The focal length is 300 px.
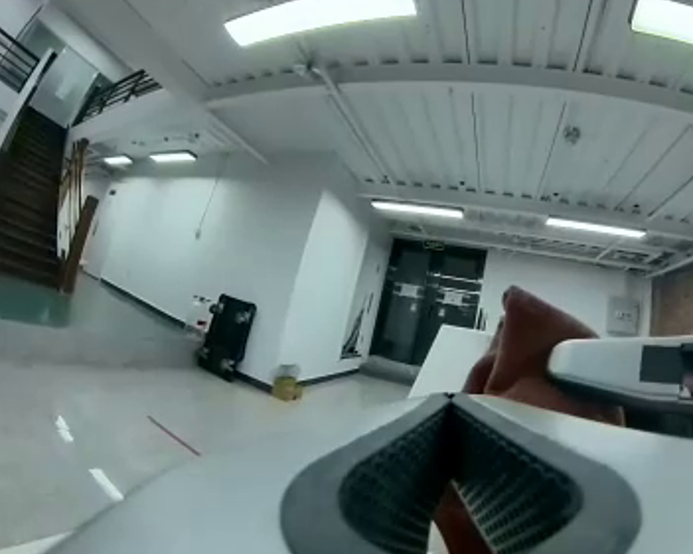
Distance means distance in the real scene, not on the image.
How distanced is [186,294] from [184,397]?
5.701ft

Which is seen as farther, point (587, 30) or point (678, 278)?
point (678, 278)

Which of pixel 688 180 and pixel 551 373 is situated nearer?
pixel 551 373

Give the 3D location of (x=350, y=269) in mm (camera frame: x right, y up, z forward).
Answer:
(50, 110, 4298)

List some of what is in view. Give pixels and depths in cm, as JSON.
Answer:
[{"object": "cloth", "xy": [532, 340], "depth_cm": 15.1}]

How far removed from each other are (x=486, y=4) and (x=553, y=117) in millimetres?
1110

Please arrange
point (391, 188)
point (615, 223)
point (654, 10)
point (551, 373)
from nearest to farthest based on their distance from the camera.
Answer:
point (551, 373) → point (654, 10) → point (615, 223) → point (391, 188)

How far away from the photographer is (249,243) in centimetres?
370.0

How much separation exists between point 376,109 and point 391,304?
11.314 ft

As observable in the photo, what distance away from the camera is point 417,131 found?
262.4 cm

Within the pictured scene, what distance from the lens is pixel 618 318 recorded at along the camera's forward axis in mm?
3451

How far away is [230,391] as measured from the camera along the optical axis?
120.14 inches

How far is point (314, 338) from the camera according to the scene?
3832 millimetres

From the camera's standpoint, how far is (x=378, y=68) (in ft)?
6.329

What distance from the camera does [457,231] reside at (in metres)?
4.621

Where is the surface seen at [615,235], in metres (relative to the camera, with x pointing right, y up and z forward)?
(3.643, 0.533, 2.975)

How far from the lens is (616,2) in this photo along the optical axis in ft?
2.418

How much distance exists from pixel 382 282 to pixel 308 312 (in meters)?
2.012
